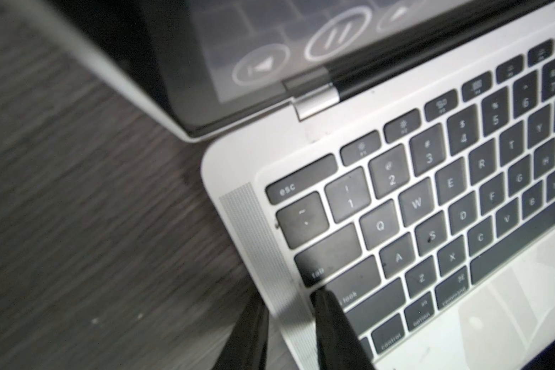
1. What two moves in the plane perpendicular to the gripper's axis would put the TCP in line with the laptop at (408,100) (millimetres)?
You'd move 44 millimetres right and 70 millimetres up.
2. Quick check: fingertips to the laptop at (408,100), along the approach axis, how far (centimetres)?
Estimated 2.7 centimetres.
